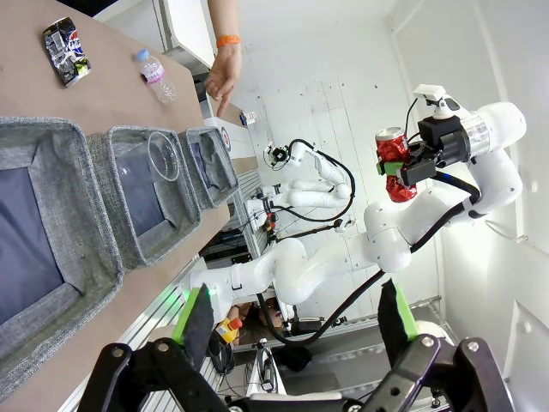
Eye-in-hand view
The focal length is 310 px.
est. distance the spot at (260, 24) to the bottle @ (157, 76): 2.704 m
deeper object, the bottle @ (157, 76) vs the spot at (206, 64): The spot at (206, 64)
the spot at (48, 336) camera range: 0.236 m
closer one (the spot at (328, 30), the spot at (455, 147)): The spot at (455, 147)
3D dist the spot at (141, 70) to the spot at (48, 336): 0.659 m
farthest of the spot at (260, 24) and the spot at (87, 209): The spot at (260, 24)
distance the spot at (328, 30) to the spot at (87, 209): 3.610 m
